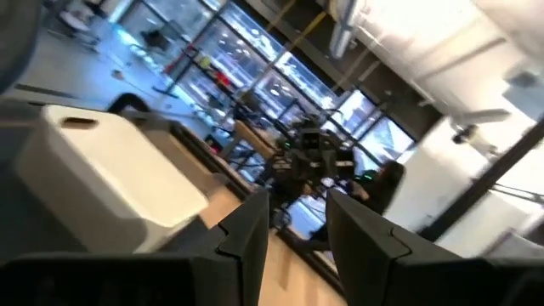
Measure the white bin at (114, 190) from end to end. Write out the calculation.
Actual size ≈ 18.2 cm
Edges: (40, 117), (165, 241)
Apparent size = sqrt((165 - 40)^2 + (241 - 117)^2) = 176 px
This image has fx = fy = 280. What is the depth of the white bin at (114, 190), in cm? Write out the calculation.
Distance = focal length * actual size / apparent size = 280 * 18.2 / 176 = 29.0 cm
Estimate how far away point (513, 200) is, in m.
3.566
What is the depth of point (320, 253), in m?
0.853
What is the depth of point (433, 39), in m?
3.233
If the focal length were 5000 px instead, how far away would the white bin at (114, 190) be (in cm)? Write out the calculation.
Distance = focal length * actual size / apparent size = 5000 * 18.2 / 176 = 517.0 cm
